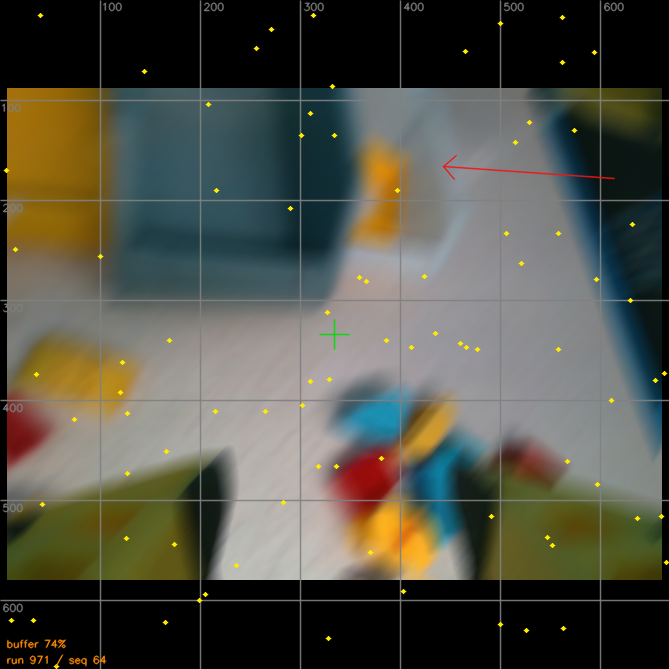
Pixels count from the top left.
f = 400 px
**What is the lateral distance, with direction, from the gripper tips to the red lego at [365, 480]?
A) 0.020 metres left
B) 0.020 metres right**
B

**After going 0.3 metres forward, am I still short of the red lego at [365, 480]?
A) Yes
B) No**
B

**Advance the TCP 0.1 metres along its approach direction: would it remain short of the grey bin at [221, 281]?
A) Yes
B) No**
A

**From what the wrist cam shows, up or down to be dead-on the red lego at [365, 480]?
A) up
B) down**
B

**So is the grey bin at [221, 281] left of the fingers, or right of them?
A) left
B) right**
A

